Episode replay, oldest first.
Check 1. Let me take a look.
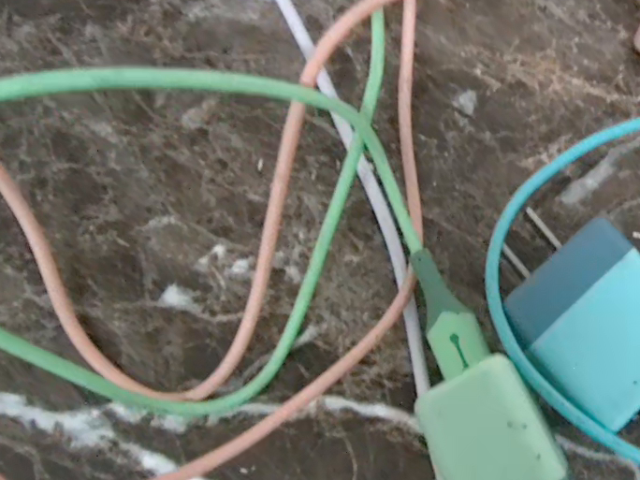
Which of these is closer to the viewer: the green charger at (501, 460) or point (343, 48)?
The green charger at (501, 460).
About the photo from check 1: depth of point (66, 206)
22.2cm.
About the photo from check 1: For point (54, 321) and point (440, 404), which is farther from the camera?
Point (54, 321).
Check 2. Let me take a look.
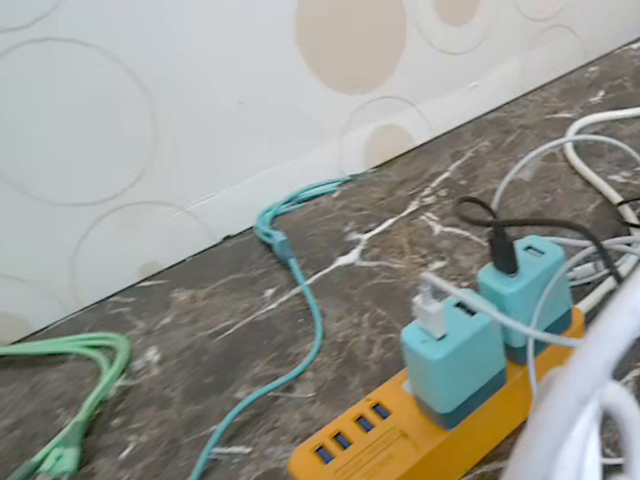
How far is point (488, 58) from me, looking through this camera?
64.3cm.
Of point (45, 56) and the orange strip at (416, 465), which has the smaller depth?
The orange strip at (416, 465).
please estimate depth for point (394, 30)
59.1cm.
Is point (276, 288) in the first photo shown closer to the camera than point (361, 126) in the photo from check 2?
Yes.
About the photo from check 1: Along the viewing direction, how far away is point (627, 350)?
15.2cm.
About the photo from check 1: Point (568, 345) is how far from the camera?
15.5cm.
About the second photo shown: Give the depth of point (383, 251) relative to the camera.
46.3cm.
